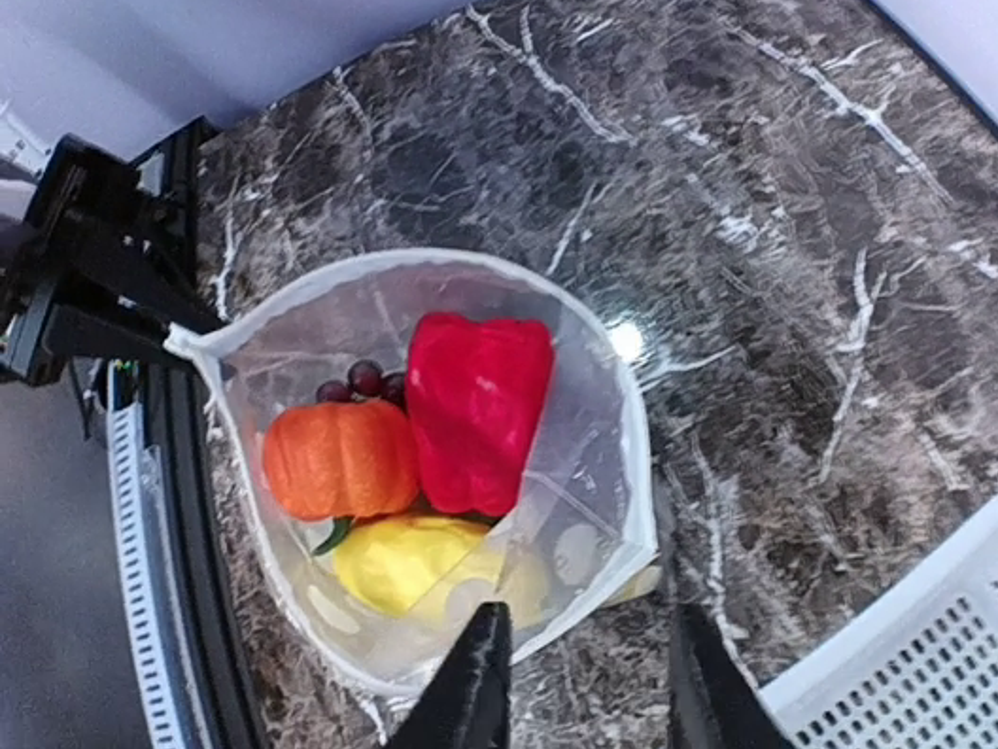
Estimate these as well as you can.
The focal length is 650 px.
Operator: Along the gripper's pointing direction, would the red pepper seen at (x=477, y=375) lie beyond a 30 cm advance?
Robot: nope
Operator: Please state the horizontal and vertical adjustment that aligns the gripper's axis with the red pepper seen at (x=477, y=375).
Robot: 4.6 cm to the left, 5.2 cm down
